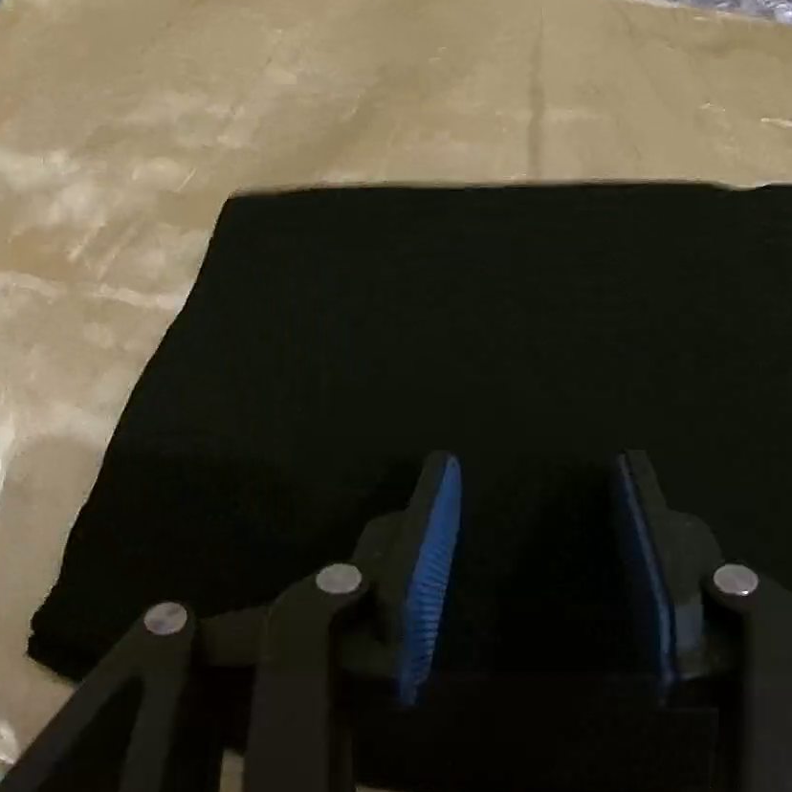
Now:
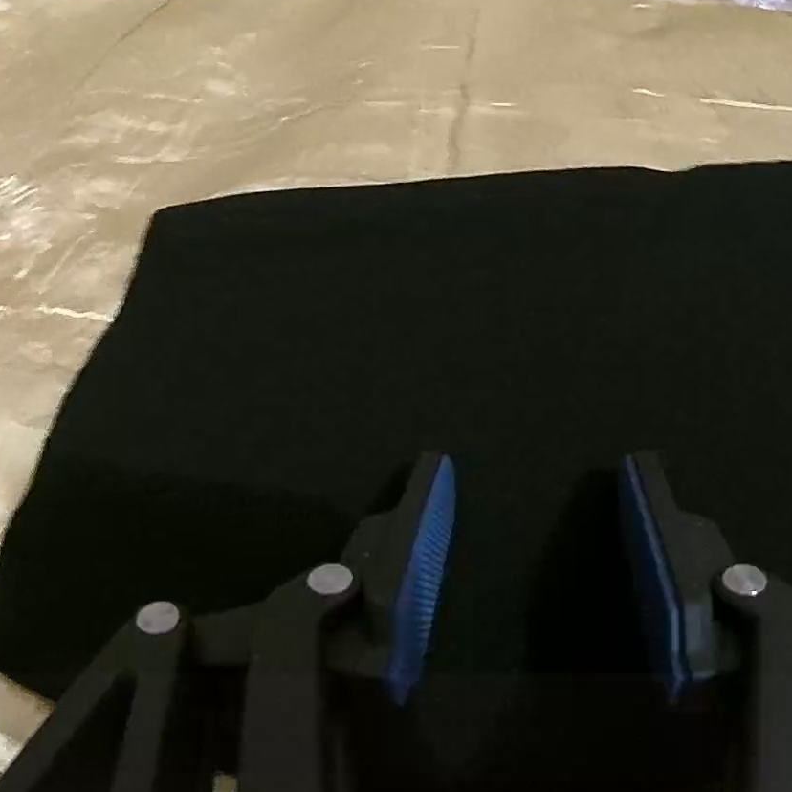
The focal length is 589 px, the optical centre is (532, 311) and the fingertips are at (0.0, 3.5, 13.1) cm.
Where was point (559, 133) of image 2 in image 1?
[631, 143]
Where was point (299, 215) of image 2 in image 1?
[381, 211]
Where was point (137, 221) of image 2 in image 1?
[203, 206]
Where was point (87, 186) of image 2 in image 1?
[145, 166]
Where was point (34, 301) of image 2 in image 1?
[93, 283]
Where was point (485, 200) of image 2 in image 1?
[560, 206]
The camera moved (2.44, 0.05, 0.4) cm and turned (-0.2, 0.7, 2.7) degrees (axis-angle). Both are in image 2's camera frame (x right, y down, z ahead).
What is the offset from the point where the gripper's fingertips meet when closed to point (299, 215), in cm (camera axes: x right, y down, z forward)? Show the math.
Same point in image 1: (381, 211)
Lens distortion: too large to triangulate
Estimated depth ≈ 18.3 cm
Right of the camera ≈ -7.7 cm
Down from the camera ≈ -3.2 cm
From the fingertips = (right, down, depth) - fingertips = (-7.7, -3.2, 18.3) - (0.0, 3.5, 13.1) = (-7.7, -6.7, 5.2) cm
Is that point where the fingertips would close? no
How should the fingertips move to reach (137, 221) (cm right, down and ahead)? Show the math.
Same point in image 1: (203, 206)
Lens distortion: too large to triangulate
Estimated depth ≈ 18.5 cm
Right of the camera ≈ -15.0 cm
Down from the camera ≈ -3.4 cm
From the fingertips = (right, down, depth) - fingertips = (-15.0, -3.4, 18.5) - (0.0, 3.5, 13.1) = (-15.0, -6.9, 5.4) cm
Is that point where the fingertips would close? no
